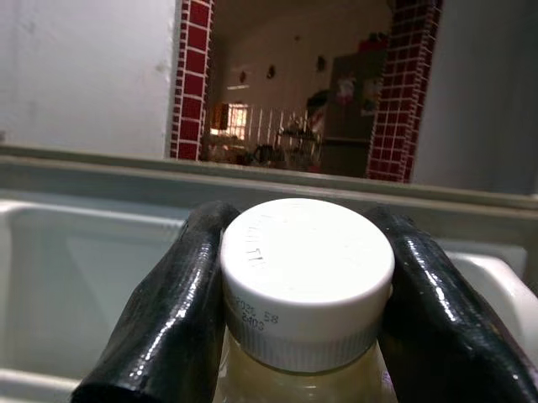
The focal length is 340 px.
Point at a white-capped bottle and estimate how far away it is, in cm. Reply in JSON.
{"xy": [307, 264], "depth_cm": 6.4}
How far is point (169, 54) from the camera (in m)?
0.970
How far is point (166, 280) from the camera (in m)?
0.061
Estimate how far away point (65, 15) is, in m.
0.895
